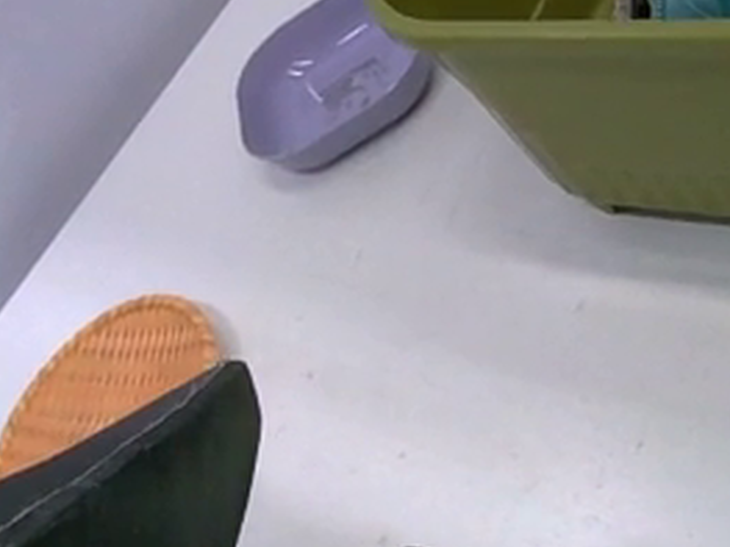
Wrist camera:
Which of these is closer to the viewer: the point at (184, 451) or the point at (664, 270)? The point at (184, 451)
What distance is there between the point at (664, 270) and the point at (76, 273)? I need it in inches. 18.9 inches
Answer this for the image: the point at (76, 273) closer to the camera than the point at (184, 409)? No
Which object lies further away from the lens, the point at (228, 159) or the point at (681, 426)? The point at (228, 159)
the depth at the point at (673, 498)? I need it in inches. 17.9 inches
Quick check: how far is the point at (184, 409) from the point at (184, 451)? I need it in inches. 0.2 inches
